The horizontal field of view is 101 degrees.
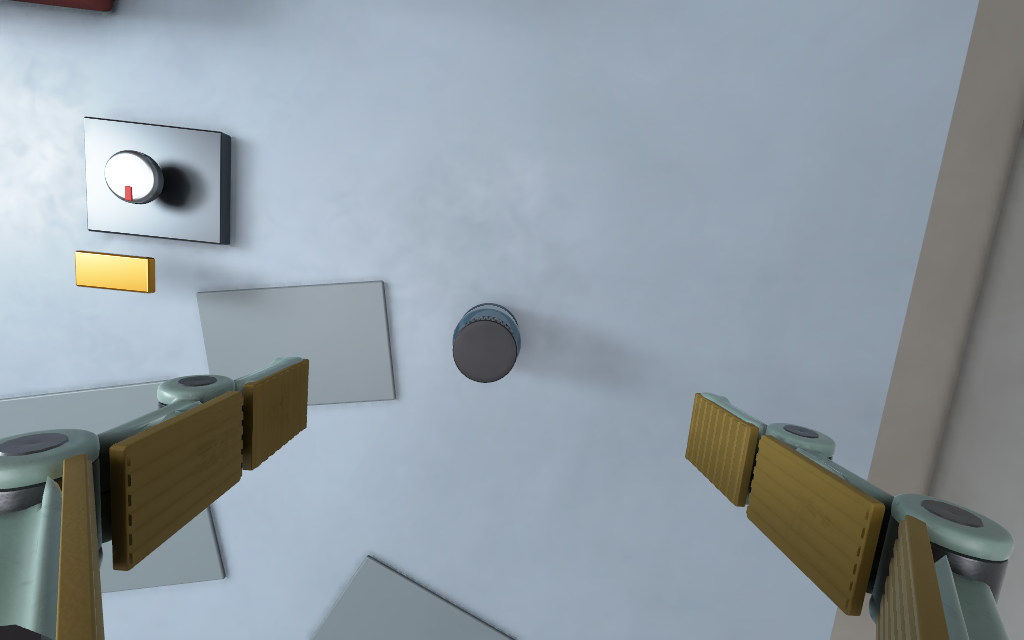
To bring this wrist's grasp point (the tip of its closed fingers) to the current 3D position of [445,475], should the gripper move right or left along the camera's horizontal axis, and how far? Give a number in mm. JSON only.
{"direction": "left", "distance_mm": 65}

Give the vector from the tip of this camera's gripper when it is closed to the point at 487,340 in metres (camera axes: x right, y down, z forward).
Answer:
(-0.015, -0.025, 0.133)

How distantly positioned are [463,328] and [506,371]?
0.157 feet

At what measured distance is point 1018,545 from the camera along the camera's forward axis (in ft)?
3.356

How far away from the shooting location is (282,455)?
43.3 cm

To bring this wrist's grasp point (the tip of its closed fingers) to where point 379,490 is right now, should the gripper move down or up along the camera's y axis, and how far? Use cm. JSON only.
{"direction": "down", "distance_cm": 13.7}

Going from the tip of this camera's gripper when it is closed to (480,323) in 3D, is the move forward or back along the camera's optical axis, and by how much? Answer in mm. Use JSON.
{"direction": "forward", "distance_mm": 131}

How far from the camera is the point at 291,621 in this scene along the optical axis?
1.507ft

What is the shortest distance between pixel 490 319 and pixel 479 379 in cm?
4.8

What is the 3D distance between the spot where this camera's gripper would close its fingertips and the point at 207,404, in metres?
0.113

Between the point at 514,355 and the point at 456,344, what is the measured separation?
46 millimetres

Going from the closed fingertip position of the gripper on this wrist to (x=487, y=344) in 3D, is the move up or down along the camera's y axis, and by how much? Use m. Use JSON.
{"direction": "up", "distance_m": 0.022}

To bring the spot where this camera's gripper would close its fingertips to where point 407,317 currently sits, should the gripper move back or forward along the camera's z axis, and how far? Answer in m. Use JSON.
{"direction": "forward", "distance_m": 0.220}

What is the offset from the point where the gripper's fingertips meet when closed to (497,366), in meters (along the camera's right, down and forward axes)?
(-0.007, -0.005, 0.136)

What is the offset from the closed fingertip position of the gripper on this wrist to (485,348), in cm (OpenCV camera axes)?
(-1.7, -1.9, 13.4)

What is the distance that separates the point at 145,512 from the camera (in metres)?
0.105

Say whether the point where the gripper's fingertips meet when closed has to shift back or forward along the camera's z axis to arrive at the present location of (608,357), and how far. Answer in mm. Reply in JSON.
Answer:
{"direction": "forward", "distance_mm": 229}

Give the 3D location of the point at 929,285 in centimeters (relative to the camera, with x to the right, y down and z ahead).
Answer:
(114.3, -9.4, 115.5)

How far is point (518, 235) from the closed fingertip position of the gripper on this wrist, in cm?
24.4

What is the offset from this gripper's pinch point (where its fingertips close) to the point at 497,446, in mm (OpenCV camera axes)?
(-11, 89, 240)
